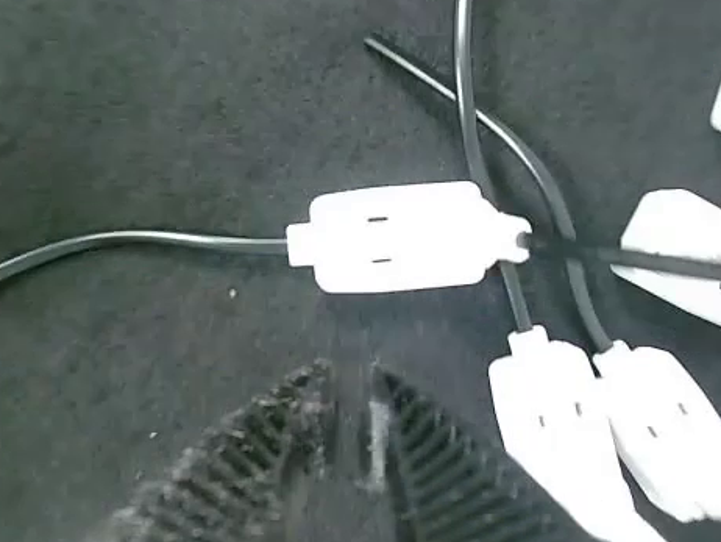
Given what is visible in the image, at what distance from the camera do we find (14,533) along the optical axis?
21.7cm

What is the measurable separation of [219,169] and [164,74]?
3.1cm

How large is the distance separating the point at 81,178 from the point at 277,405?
126 mm

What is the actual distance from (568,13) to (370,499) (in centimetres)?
16.6

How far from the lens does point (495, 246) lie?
0.195 metres

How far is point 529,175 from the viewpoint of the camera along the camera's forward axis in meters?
0.225

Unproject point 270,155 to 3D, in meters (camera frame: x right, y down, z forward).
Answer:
(-0.027, -0.035, 0.218)

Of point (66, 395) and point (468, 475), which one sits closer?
point (468, 475)

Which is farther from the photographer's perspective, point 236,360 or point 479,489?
point 236,360

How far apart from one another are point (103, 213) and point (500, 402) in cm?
13.4

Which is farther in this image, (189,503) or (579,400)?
(579,400)

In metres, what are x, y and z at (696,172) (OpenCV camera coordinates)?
(0.110, -0.032, 0.229)

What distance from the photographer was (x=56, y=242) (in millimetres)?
214

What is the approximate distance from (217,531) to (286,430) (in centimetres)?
2.4

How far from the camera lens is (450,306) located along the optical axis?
22.4cm

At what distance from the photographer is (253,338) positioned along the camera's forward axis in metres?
0.220

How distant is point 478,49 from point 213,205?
0.095 metres

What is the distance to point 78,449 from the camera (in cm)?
21.7

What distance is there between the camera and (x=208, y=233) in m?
0.218

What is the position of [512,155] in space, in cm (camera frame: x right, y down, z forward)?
(4.8, -3.7, 22.4)

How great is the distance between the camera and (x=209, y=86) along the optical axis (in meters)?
0.216
